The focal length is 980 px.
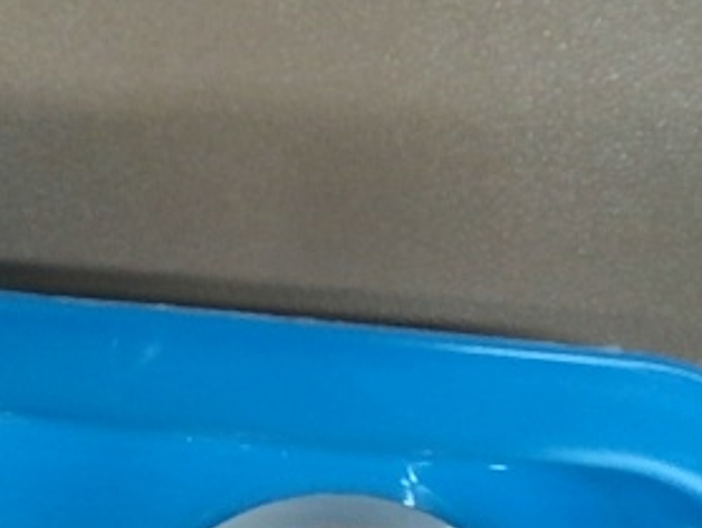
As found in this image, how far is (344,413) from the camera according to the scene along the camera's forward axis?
0.371 feet

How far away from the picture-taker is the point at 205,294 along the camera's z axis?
0.463ft

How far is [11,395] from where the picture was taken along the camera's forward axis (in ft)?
0.367

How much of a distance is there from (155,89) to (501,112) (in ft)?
0.157

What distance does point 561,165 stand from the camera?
140 millimetres

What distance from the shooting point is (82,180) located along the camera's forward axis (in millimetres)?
138

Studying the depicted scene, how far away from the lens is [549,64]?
0.137 m

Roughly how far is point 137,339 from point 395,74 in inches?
2.08

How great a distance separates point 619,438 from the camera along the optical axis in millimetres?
114

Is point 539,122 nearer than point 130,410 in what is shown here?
No

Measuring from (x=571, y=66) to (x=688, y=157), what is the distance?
21mm

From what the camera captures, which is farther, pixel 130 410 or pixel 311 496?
pixel 311 496

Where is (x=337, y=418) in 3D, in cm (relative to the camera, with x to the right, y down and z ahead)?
(-0.2, 1.8, 11.3)

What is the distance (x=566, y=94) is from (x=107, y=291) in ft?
0.232

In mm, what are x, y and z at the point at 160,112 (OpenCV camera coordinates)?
(-26, -21, 137)

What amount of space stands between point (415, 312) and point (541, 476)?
0.031m

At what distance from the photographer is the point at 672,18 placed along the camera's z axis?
0.449ft

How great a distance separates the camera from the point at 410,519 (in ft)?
0.454

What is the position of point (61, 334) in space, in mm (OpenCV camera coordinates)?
(-33, 8, 111)

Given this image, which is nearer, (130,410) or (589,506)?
(130,410)

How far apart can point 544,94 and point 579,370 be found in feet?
0.144
